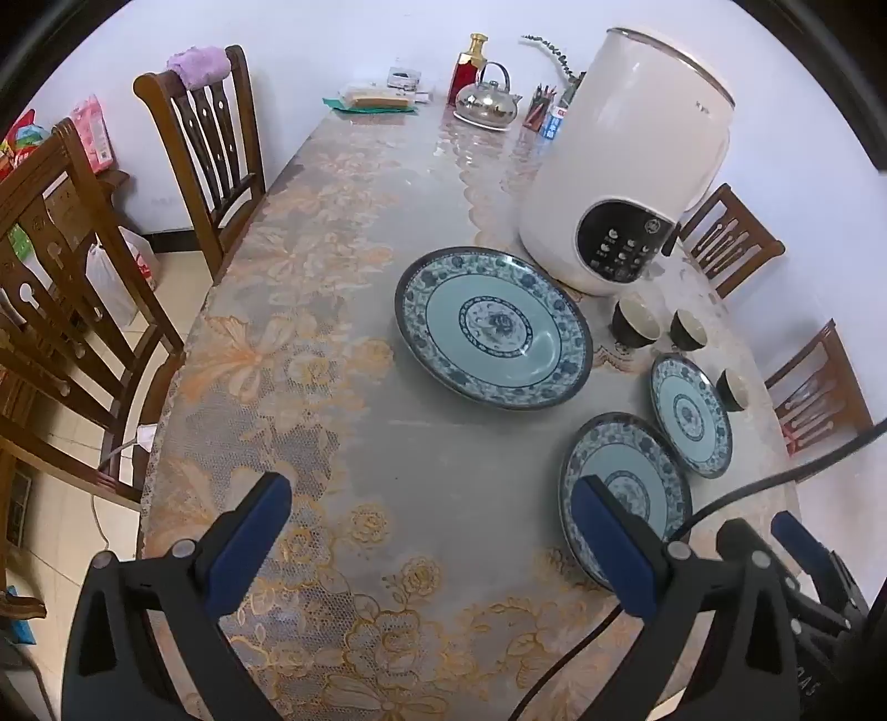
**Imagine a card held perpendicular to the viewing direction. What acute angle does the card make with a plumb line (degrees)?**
53

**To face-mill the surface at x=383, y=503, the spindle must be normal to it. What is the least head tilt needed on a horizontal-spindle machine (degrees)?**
90

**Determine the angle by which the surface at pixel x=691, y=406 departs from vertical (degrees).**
89

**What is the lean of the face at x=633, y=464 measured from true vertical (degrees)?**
85

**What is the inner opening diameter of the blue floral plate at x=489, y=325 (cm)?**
16

